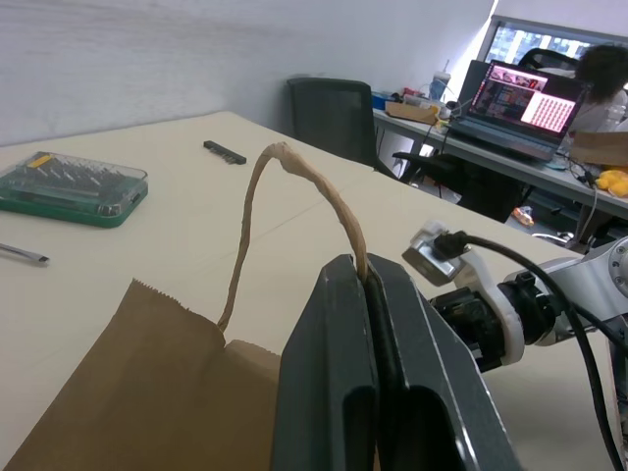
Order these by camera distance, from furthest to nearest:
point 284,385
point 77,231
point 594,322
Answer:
point 77,231 > point 594,322 > point 284,385

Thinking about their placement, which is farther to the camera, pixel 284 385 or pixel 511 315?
pixel 511 315

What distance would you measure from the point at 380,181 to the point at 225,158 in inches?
11.95

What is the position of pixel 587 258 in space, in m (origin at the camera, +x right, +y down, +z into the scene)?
(0.210, 0.016, 0.293)

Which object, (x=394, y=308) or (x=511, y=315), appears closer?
(x=394, y=308)

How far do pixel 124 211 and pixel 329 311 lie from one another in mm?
465

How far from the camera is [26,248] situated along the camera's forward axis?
0.389 meters

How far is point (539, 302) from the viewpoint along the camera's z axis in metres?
0.282

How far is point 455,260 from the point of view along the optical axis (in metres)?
0.290

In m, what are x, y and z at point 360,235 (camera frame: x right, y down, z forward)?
(0.011, -0.001, 0.089)

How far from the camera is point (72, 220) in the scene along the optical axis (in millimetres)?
445

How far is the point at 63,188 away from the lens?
1.511 feet

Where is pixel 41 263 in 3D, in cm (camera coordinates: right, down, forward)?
(-26.4, 2.5, 37.5)

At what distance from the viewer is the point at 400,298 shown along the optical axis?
0.072 meters

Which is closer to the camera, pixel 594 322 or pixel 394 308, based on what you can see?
pixel 394 308

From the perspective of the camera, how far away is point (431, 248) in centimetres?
28.8

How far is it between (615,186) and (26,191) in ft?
4.823

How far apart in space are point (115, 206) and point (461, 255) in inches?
14.98

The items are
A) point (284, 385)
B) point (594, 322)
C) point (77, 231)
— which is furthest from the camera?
point (77, 231)

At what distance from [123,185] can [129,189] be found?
1.3 cm

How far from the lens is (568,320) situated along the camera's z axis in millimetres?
276

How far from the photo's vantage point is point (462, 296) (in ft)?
0.946
